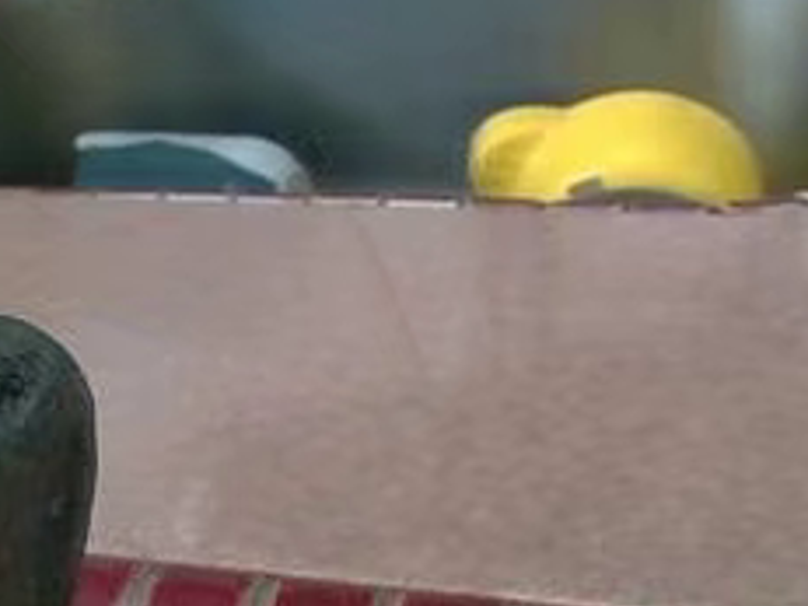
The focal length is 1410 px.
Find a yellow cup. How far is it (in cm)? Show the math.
Position in the image: (617, 141)
Edge pixels: (470, 144), (750, 150)
Size in the image = sqrt((750 - 470)**2 + (150 - 144)**2) = 280 px
True size ~ 11.1 cm
Distance = focal length * true size / size in the image = 1410 * 11.1 / 280 = 55.9 cm
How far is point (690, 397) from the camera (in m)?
0.252
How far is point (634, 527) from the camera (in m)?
0.219
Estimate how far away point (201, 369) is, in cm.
27.7
